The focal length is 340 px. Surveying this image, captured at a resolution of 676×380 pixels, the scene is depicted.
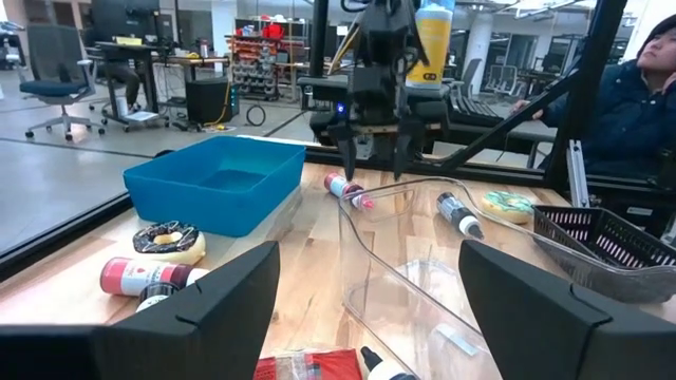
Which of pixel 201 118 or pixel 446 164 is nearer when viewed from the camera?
pixel 446 164

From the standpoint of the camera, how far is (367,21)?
41.7 centimetres

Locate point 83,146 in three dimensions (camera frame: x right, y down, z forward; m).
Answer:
(-2.655, -0.487, 3.497)

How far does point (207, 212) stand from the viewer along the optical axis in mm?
437

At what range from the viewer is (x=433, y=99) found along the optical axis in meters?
1.01

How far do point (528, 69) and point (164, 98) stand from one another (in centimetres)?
479.6

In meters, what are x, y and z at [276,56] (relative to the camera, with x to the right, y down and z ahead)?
(-0.940, -1.987, 4.951)

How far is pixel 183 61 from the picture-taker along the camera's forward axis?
14.363ft

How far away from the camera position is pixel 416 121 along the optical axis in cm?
43.4

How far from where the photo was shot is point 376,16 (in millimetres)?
419

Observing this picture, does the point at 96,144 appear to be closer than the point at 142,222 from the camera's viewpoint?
No

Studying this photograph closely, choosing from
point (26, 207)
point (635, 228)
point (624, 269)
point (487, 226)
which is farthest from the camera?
point (26, 207)

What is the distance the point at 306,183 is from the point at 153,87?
4.44 meters

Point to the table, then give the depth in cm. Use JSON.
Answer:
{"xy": [306, 253], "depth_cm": 42.7}

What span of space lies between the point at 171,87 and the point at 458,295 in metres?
5.32

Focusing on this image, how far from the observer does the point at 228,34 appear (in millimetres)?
4762

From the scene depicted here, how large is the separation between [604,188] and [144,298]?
2.714 feet

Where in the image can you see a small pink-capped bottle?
(346, 190)

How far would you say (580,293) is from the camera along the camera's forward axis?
0.07 metres
